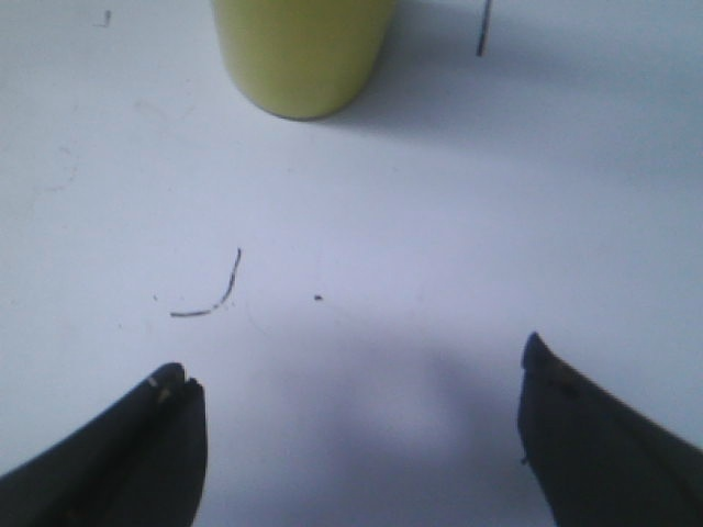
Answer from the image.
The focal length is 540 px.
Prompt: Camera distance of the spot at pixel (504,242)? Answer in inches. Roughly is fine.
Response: The depth is 9 in.

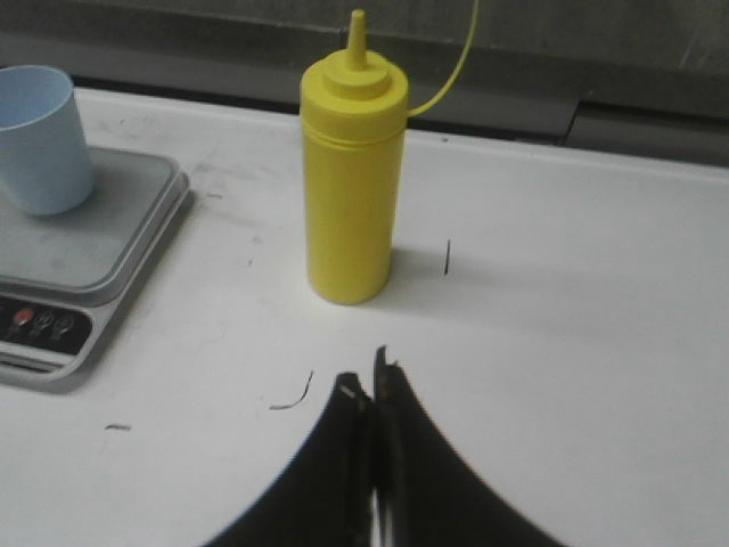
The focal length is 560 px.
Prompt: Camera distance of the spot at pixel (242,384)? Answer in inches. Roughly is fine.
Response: The depth is 15 in.

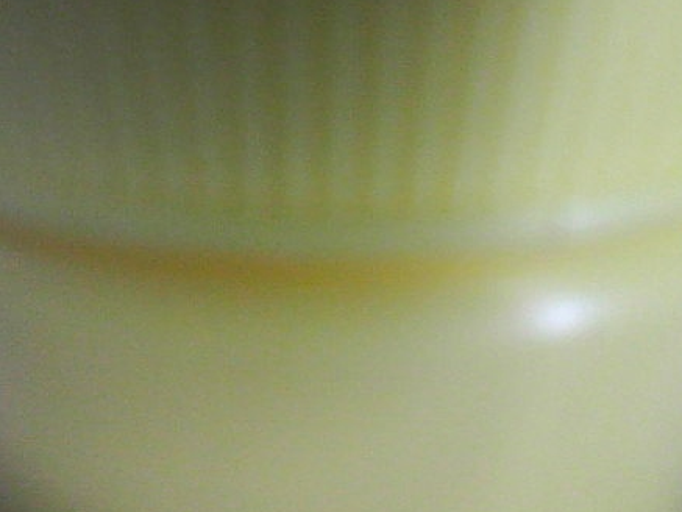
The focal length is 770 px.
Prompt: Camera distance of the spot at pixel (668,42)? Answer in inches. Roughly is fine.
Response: The depth is 4 in.

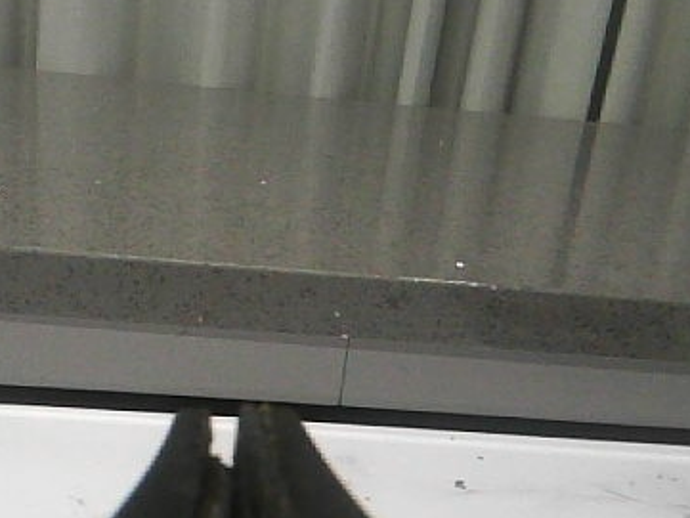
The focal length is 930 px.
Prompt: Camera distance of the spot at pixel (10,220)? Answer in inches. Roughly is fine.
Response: The depth is 21 in.

